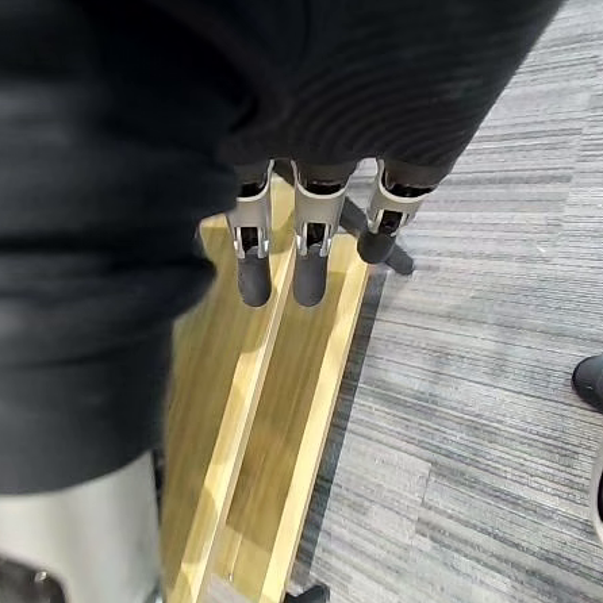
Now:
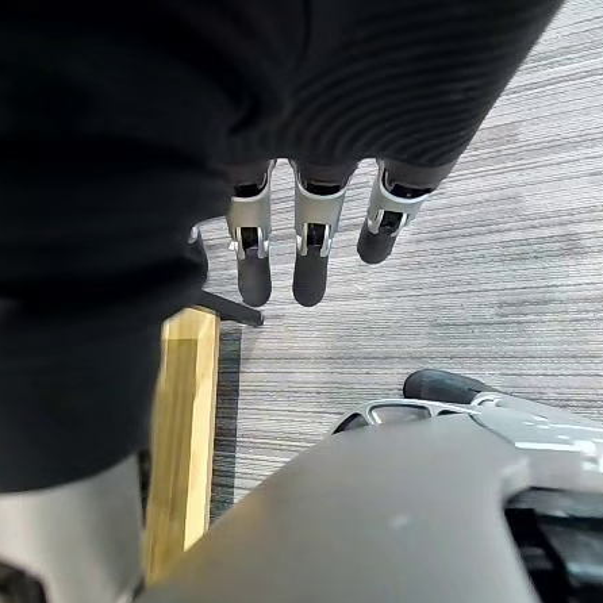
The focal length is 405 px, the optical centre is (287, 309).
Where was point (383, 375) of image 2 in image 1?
[549, 352]
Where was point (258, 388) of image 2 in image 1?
[392, 339]
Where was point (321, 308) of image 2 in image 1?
[485, 266]
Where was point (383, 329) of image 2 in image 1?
[562, 301]
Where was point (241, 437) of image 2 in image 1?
[363, 383]
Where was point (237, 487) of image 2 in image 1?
[349, 431]
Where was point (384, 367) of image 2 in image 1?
[550, 344]
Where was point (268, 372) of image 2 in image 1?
[406, 325]
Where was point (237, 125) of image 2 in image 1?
on the gripper
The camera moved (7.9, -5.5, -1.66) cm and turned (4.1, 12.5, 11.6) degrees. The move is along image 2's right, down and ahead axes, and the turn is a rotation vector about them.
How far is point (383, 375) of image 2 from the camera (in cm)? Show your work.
In image 1: (549, 352)
Lens distortion: small
With the camera's turn undone = (549, 352) rotated by (-4.1, -12.5, -11.6) degrees = (445, 335)
Disparity in x = 445 - 383 = 62 px
Pixels from centre = 445 - 287 = 158 px
Depth = (focal length * move right - pixels from centre * move ahead) / disparity = (405 * 7.9 - 158 * (-1.66)) / 62 = (3199.5 - (-262.28)) / 62 = 3461.78 / 62 = 55.8 cm
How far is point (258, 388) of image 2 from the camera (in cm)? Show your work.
In image 1: (392, 339)
Lens distortion: small
With the camera's turn undone = (392, 339) rotated by (-4.1, -12.5, -11.6) degrees = (309, 354)
Disparity in x = 309 - 258 = 51 px
Pixels from centre = 309 - 287 = 22 px
Depth = (focal length * move right - pixels from centre * move ahead) / disparity = (405 * 7.9 - 22 * (-1.66)) / 51 = (3199.5 - (-36.52)) / 51 = 3236.02 / 51 = 63.5 cm
